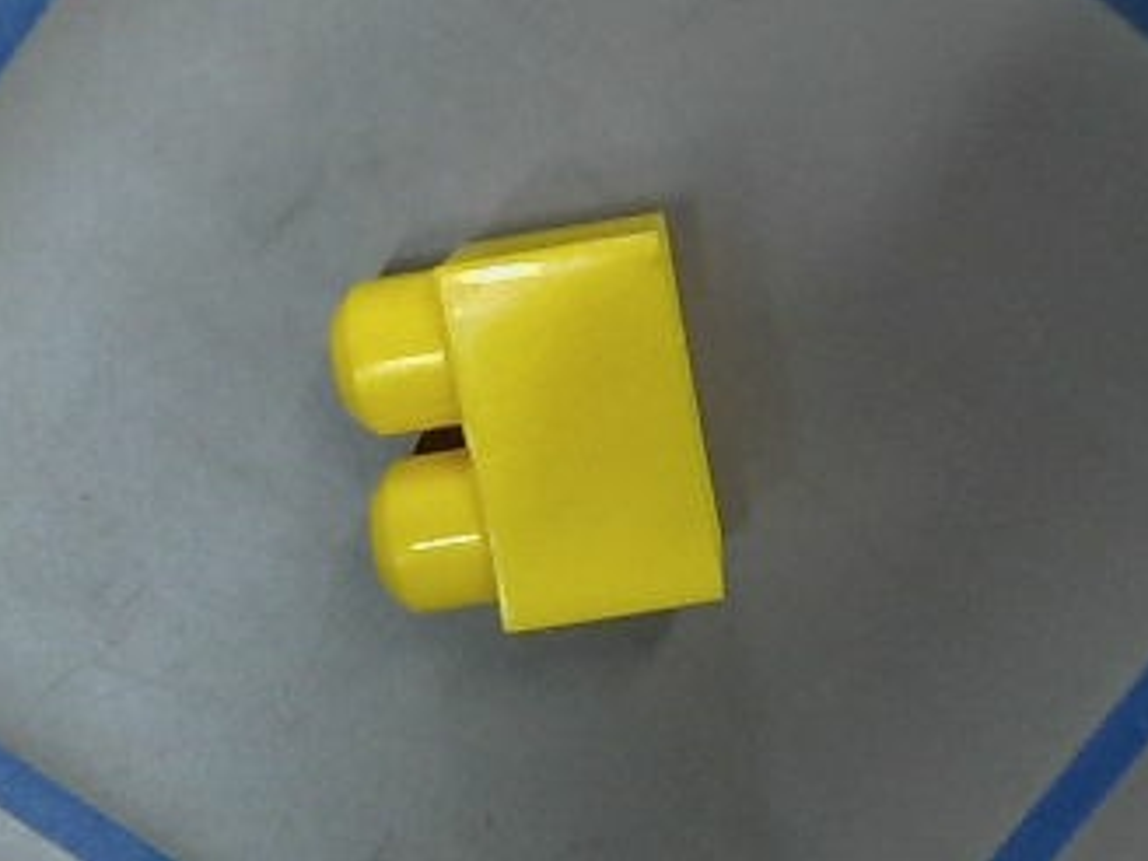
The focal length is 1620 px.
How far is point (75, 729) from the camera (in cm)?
29.2
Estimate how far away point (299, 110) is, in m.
0.275
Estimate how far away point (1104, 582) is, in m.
0.297
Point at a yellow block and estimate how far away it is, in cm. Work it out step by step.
Pixel: (540, 341)
Edge pixels: (490, 241), (558, 624)
Size in pixels = √((558 − 490)² + (624 − 241)²) = 389 px
True size ≈ 6.3 cm
Depth = focal length × true size ÷ size in pixels = 1620 × 6.3 ÷ 389 = 26.2 cm
